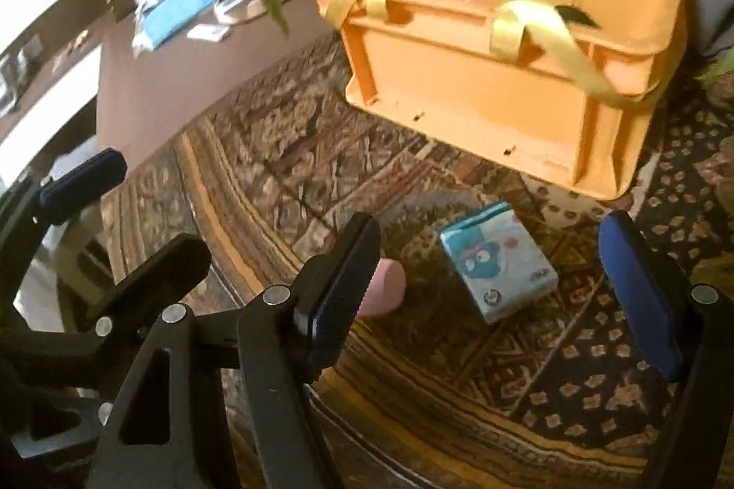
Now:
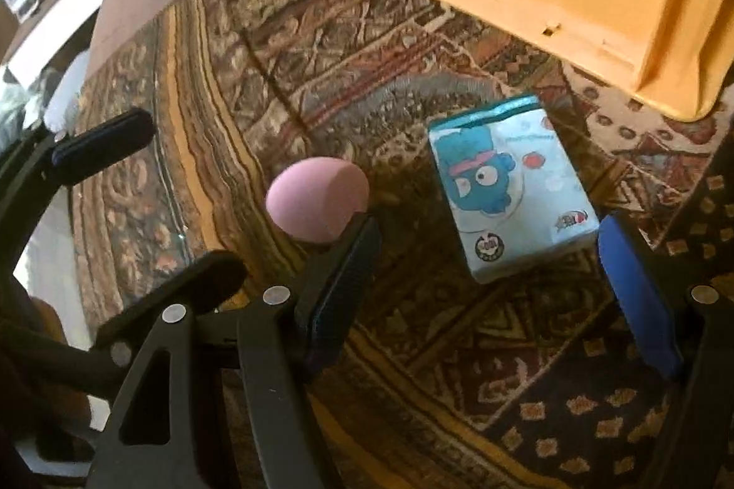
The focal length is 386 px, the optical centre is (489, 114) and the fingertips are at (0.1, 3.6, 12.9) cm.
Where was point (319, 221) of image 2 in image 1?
[379, 303]
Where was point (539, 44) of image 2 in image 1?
[502, 162]
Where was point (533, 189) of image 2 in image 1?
[513, 260]
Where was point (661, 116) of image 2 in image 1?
[592, 199]
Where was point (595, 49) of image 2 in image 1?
[541, 160]
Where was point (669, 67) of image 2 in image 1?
[593, 165]
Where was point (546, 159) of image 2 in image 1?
[518, 241]
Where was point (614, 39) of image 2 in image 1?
[554, 150]
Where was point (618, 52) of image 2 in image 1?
[557, 161]
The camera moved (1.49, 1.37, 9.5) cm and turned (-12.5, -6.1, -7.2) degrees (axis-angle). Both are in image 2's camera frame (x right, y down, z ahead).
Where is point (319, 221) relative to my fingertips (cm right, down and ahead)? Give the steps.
Match in image 1: (379, 303)
Lens distortion: large, but it has little effect on this depth
With the camera's turn undone = (379, 303) rotated by (12.5, 6.1, 7.2) degrees = (413, 193)
Disparity in x = 413 - 319 = 94 px
Pixels from centre = 413 - 489 = -76 px
Depth = (focal length * move right - pixels from centre * move ahead) / disparity = (386 * 1.49 - (-76) * 9.5) / 94 = (575.14 - (-722)) / 94 = 1297.14 / 94 = 13.8 cm
Right of the camera: about -6.7 cm
Down from the camera: about 4.2 cm
From the fingertips = (right, down, depth) - fingertips = (-6.7, 4.2, 13.8) - (0.1, 3.6, 12.9) = (-6.8, 0.6, 0.9) cm
Would the fingertips close on that exact spot? no
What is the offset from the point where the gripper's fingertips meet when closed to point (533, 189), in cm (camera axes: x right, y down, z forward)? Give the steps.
Match in image 1: (513, 260)
Lens distortion: too large to triangulate
Depth by eye: about 14.5 cm
Right of the camera = (x - centre x) * depth / focal length = (533 - 489) * 14.5 / 386 = 1.7 cm
Down from the camera = (y - centre y) * depth / focal length = (189 - 114) * 14.5 / 386 = 2.8 cm
From the fingertips = (right, down, depth) - fingertips = (1.7, 2.8, 14.5) - (0.1, 3.6, 12.9) = (1.6, -0.8, 1.6) cm
Would the fingertips close on that exact spot? no
